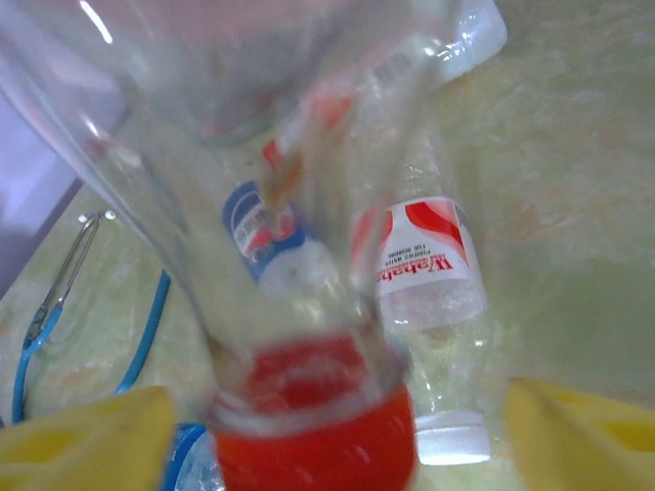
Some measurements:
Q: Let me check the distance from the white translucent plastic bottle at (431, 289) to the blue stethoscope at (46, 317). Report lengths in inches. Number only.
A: 18.2
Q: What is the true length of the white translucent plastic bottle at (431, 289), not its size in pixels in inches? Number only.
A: 5.7
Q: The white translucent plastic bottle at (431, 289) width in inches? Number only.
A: 1.9
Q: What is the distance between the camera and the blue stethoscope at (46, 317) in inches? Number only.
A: 17.8
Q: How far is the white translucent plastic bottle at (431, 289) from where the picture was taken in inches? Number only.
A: 7.3
